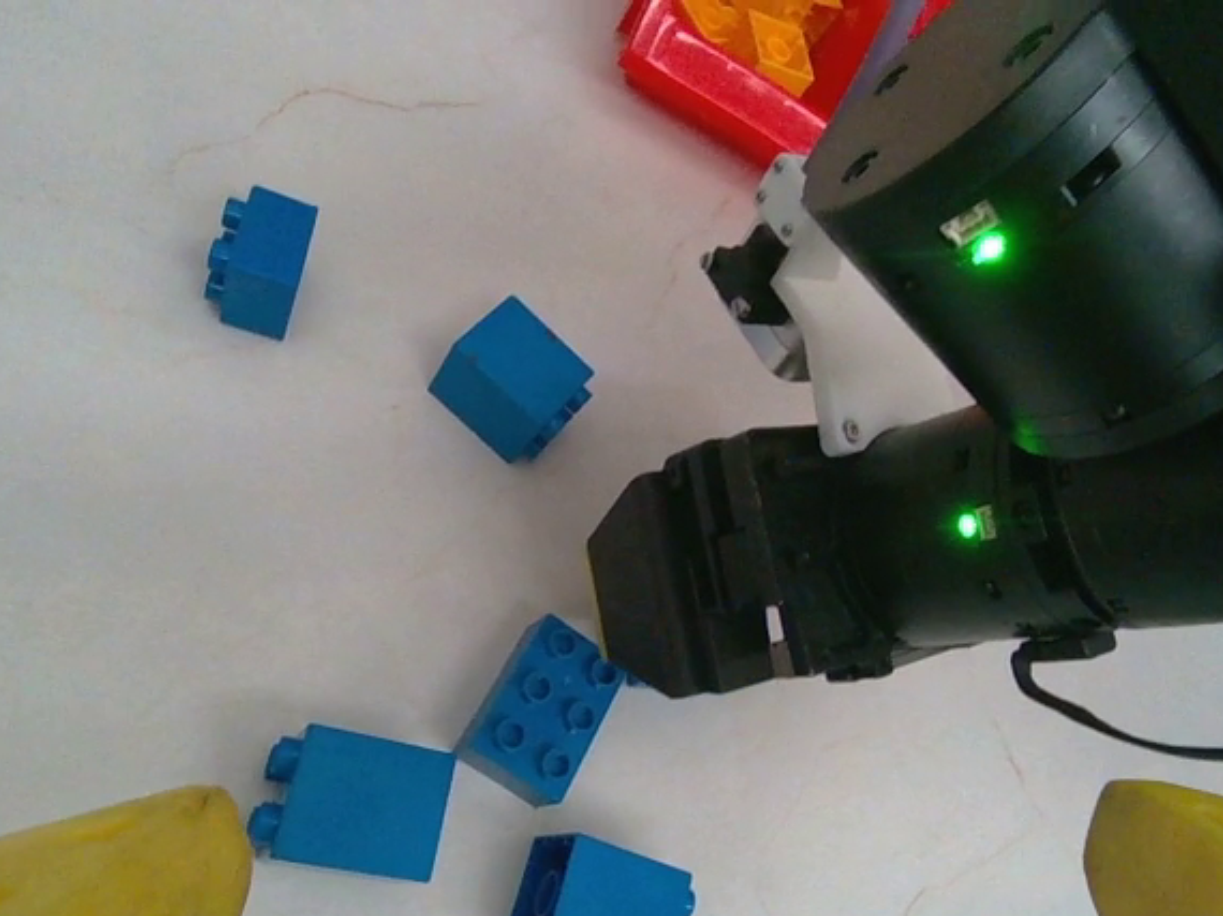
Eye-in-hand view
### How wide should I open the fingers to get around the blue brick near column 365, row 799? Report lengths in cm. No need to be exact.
4 cm

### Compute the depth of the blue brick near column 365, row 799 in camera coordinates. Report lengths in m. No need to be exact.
0.21 m

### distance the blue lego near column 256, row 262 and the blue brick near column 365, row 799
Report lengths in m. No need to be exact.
0.15 m

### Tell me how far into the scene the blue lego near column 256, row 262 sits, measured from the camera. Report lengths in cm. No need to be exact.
24 cm

